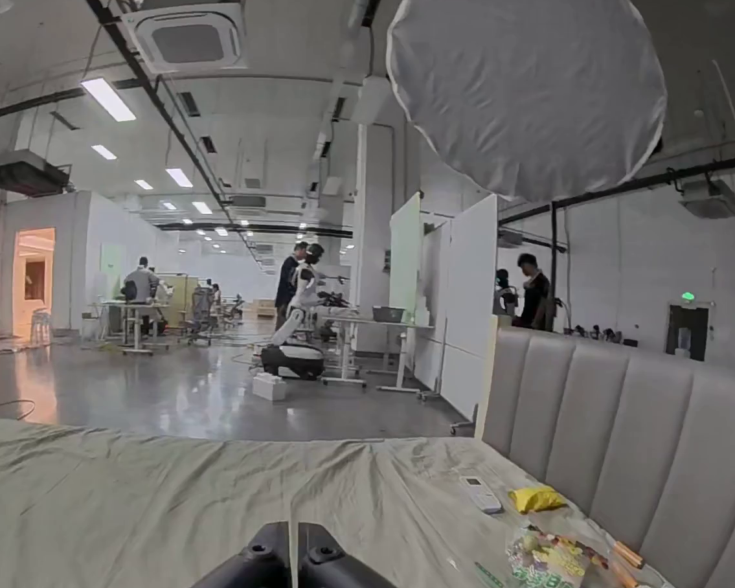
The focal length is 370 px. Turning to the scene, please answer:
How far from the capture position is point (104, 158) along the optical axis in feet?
19.680

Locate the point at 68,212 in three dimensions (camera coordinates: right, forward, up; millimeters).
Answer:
(-5514, 5405, 1907)

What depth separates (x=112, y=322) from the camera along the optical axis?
217.89 inches

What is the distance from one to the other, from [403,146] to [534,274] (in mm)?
3586

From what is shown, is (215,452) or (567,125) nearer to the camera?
(215,452)

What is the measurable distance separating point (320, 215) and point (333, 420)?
5.477 metres

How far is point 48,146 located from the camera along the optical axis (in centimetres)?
485.1

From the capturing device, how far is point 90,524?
387 millimetres

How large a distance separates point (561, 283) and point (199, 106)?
835.0cm

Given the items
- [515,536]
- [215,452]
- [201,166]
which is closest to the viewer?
[515,536]

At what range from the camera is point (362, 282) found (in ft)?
19.246

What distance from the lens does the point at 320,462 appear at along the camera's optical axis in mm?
811

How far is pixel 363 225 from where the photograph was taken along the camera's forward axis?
6.032 metres

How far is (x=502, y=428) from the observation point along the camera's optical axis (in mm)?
957

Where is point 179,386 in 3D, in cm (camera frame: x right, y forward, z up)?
(-183.9, 320.0, -86.9)

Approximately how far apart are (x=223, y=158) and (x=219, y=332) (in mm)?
3867

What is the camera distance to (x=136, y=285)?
17.304ft

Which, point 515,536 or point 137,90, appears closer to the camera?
point 515,536

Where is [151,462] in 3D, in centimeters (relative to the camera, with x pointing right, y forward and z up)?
(-47.5, 65.6, -36.5)

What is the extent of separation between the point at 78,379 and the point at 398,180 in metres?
5.629

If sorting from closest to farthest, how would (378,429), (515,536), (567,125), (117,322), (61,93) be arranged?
1. (515,536)
2. (567,125)
3. (378,429)
4. (61,93)
5. (117,322)

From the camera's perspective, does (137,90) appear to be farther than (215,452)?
Yes

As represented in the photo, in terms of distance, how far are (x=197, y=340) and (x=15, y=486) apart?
6107 millimetres
